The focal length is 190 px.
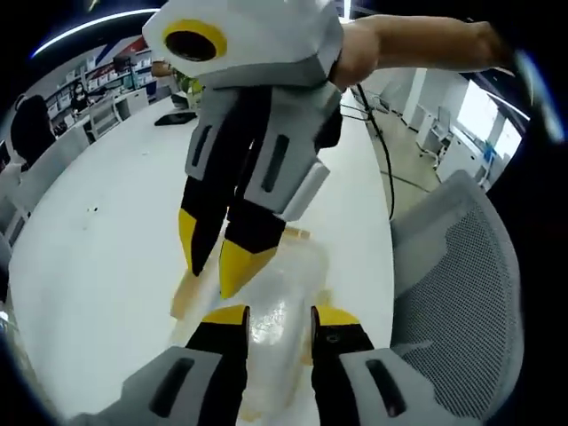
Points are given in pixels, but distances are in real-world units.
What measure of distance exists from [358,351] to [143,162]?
535 mm

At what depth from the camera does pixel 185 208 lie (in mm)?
113

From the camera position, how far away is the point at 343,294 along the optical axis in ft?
0.71

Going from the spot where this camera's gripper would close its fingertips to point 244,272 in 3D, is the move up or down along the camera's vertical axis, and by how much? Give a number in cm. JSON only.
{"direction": "up", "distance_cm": 2.2}

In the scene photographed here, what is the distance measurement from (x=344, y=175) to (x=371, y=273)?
0.22 metres

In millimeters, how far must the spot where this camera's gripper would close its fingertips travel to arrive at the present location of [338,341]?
62

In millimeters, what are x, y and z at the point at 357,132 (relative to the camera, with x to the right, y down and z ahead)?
(258, -295, 557)

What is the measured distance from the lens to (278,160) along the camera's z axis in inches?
3.32

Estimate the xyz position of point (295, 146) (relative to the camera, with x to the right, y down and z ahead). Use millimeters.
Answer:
(6, -31, 77)

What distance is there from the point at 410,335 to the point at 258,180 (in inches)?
12.67

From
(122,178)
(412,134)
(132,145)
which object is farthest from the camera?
(412,134)

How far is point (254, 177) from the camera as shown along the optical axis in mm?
88

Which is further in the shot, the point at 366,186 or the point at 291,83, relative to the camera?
the point at 366,186

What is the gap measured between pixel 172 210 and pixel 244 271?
247 millimetres

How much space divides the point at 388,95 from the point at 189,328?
2.83 metres

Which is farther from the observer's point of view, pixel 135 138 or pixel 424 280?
pixel 135 138

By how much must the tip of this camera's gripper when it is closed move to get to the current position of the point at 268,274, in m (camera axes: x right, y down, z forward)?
(-0.014, 0.019, 0.103)

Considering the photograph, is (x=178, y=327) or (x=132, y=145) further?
(x=132, y=145)

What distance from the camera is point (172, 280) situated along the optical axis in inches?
8.12

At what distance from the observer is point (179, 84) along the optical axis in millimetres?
523

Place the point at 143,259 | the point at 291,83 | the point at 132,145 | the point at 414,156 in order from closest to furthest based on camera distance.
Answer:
the point at 291,83 → the point at 143,259 → the point at 132,145 → the point at 414,156

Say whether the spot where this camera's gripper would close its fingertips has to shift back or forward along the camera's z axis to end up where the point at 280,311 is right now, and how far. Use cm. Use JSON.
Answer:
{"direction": "forward", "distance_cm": 7.4}

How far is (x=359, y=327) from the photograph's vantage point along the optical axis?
3.03 inches

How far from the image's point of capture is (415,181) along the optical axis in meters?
1.84

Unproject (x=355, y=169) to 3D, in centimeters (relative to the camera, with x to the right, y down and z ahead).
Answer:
(16.9, -11.2, 39.8)

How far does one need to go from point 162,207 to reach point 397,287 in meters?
0.45

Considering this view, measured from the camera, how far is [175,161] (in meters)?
0.37
